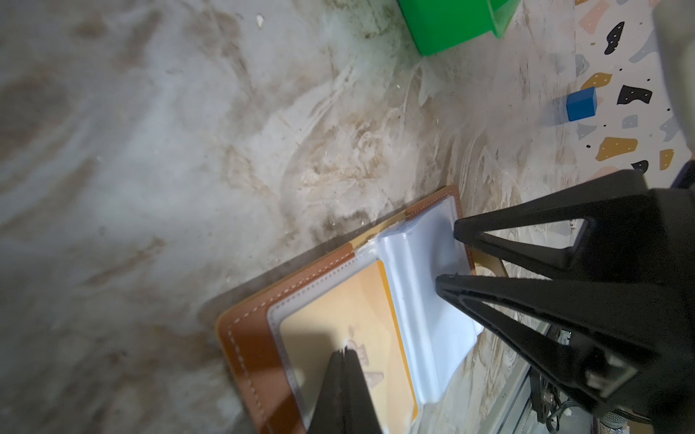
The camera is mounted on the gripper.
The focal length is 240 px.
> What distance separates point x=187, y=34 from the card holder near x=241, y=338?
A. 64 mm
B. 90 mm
B. 90 mm
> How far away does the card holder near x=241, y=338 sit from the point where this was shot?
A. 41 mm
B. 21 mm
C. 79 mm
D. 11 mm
C. 79 mm
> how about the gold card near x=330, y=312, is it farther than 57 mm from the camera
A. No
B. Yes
B. Yes
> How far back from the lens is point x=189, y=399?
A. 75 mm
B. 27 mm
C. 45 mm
A. 75 mm
